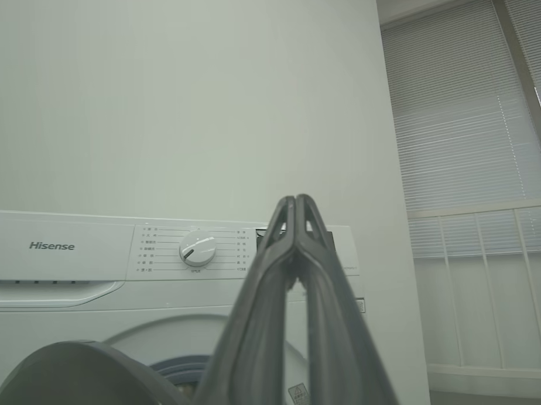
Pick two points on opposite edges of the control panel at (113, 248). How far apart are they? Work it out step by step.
Physical span ~ 9.3 cm
Edges: (112, 281), (115, 217)
Span in the image = sqrt((115 - 112)**2 + (281 - 217)**2) = 64 px
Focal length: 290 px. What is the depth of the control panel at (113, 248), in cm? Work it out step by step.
Depth = focal length * physical span / span in the image = 290 * 9.3 / 64 = 42.1 cm
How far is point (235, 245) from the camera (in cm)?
49.2
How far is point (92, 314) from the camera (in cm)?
38.2
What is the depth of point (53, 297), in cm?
37.1
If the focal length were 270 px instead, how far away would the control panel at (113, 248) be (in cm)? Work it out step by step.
Depth = focal length * physical span / span in the image = 270 * 9.3 / 64 = 39.2 cm
